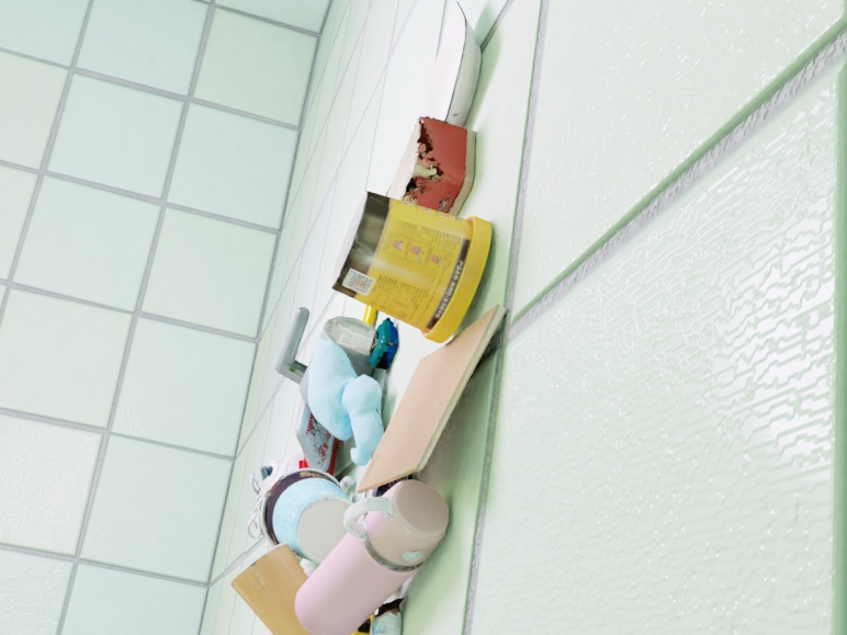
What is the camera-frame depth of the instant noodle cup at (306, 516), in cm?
116.3
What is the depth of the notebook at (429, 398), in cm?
87.4
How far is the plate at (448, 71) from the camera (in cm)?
111.4
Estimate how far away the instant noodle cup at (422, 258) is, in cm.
90.2
